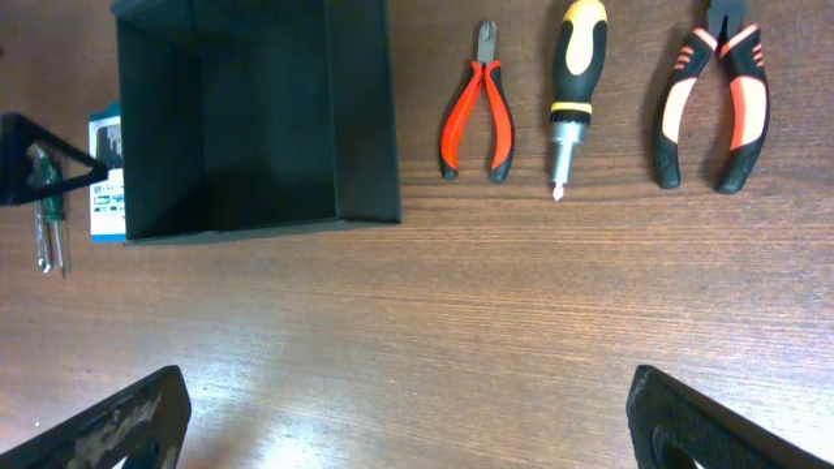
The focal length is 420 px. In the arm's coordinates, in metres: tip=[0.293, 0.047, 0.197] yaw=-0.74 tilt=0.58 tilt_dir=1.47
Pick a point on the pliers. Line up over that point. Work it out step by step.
Pliers: pixel (739, 56)
Spot straight below the gripper: (526, 292)
Gap right in the picture ≈ 0.117 m
Gap up in the picture ≈ 0.137 m
Picture right, in the arm's axes = (cos(yaw), sin(yaw)) = (cos(-0.74), sin(-0.74)) = (0.738, -0.674)
Picture up, in the arm's axes = (-sin(yaw), cos(yaw)) = (0.674, 0.738)
Move = gap right × picture right + gap up × picture up = 0.117 × (0.738, -0.674) + 0.137 × (0.674, 0.738) = (0.179, 0.022) m
New position = tip + move = (0.293, 0.047) + (0.179, 0.022) = (0.472, 0.069) m
Length of the move = √(0.179² + 0.022²) = 0.180 m
Already lined up (within 0.02 m)? 0.180 ≥ 0.02, so no
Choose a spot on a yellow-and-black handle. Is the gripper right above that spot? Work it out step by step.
Yellow-and-black handle: pixel (580, 46)
Spot straight below the gripper: (526, 292)
Gap right in the picture ≈ 0.036 m
Gap up in the picture ≈ 0.151 m
Picture right, in the arm's axes = (cos(yaw), sin(yaw)) = (cos(-0.74), sin(-0.74)) = (0.738, -0.674)
Picture up, in the arm's axes = (-sin(yaw), cos(yaw)) = (0.674, 0.738)
Move = gap right × picture right + gap up × picture up = 0.036 × (0.738, -0.674) + 0.151 × (0.674, 0.738) = (0.128, 0.087) m
New position = tip + move = (0.293, 0.047) + (0.128, 0.087) = (0.421, 0.134) m
Length of the move = √(0.128² + 0.087²) = 0.155 m
Lined up (within 0.02 m)? 0.155 ≥ 0.02, so no
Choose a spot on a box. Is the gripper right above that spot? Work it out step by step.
Box: pixel (258, 141)
Spot straight below the gripper: (526, 292)
Gap right in the picture ≈ -0.231 m
Gap up in the picture ≈ 0.124 m
Picture right, in the arm's axes = (cos(yaw), sin(yaw)) = (cos(-0.74), sin(-0.74)) = (0.738, -0.674)
Picture up, in the arm's axes = (-sin(yaw), cos(yaw)) = (0.674, 0.738)
Move = gap right × picture right + gap up × picture up = -0.231 × (0.738, -0.674) + 0.124 × (0.674, 0.738) = (-0.087, 0.247) m
New position = tip + move = (0.293, 0.047) + (-0.087, 0.247) = (0.206, 0.294) m
Length of the move = √((-0.087)² + 0.247²) = 0.262 m
Lined up (within 0.02 m)? 0.262 ≥ 0.02, so no
